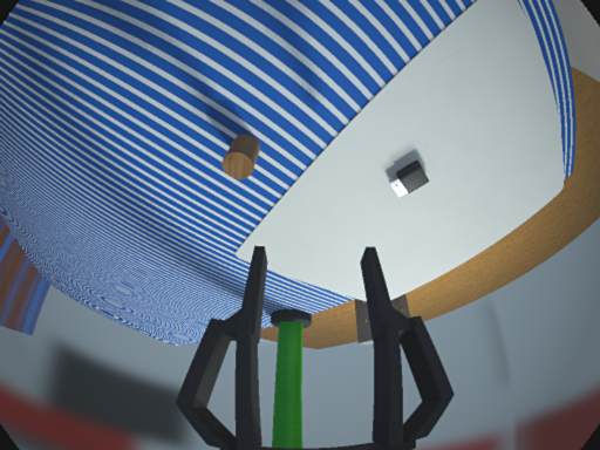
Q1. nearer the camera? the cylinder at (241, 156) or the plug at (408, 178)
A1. The cylinder.

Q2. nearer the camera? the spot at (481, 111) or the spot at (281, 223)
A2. The spot at (481, 111).

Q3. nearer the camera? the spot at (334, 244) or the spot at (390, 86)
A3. The spot at (390, 86).

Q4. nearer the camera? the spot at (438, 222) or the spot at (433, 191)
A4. The spot at (433, 191).

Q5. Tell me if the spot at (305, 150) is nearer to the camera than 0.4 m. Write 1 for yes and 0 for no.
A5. 1

